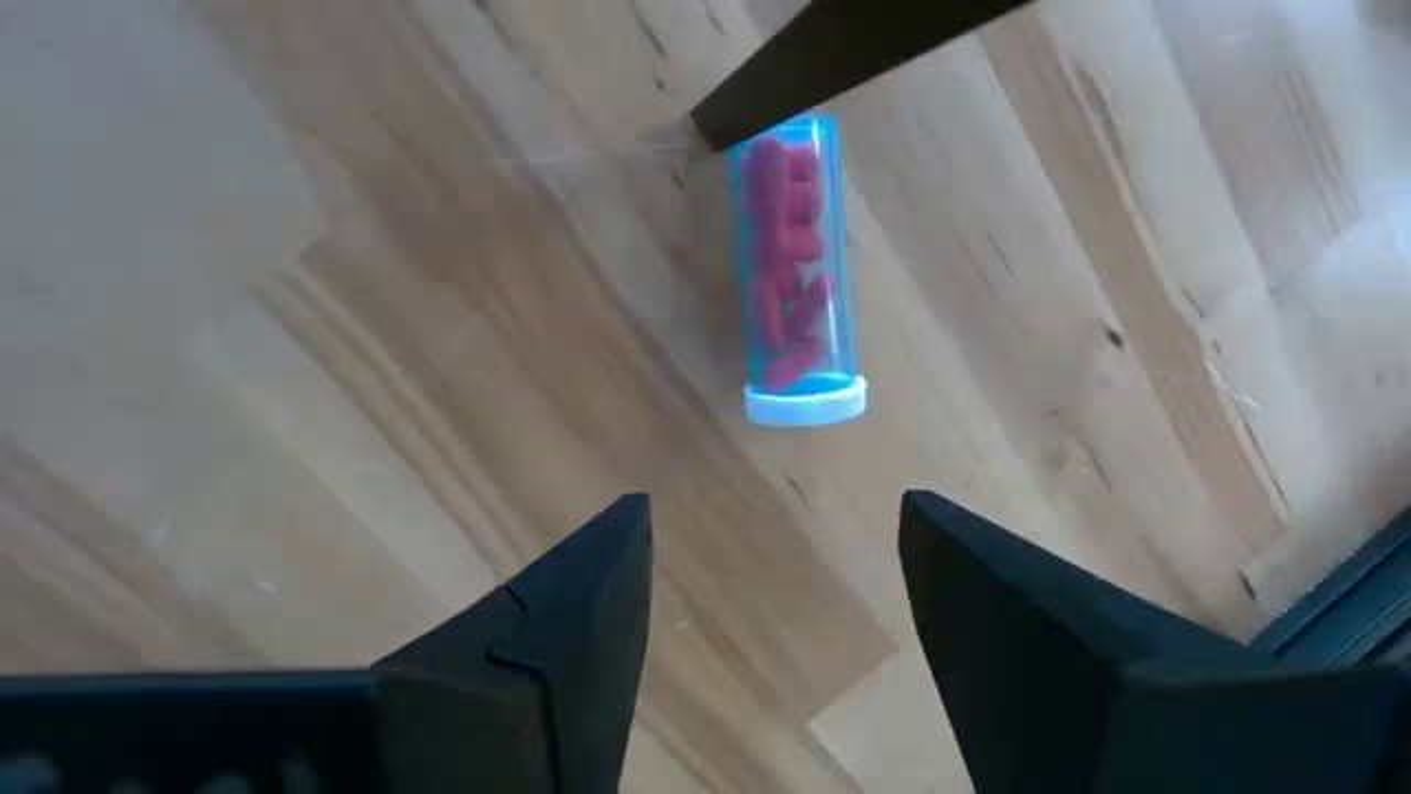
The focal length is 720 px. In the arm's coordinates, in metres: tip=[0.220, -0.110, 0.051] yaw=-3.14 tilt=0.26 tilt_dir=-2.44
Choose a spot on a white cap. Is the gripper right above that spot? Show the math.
White cap: at (821, 409)
Going straight down, the gripper lands at: (712, 430)
Offset right in the picture: about 0.021 m
Offset up in the picture: about 0.008 m
Picture right, in the arm's axes = (cos(yaw), sin(yaw)) = (cos(-3.14), sin(-3.14)) = (-1.000, -0.002)
Picture up, in the arm's axes = (-sin(yaw), cos(yaw)) = (0.002, -1.000)
Move = offset right * picture right + offset up * picture up = 0.021 * (-1.000, -0.002) + 0.008 * (0.002, -1.000) = (-0.021, -0.008) m
New position = tip + move = (0.220, -0.110) + (-0.021, -0.008) = (0.199, -0.118) m
Length of the move = sqrt((-0.021)^2 + (-0.008)^2) = 0.022 m
Lined up (within 0.02 m)? 0.022 >= 0.02, so no
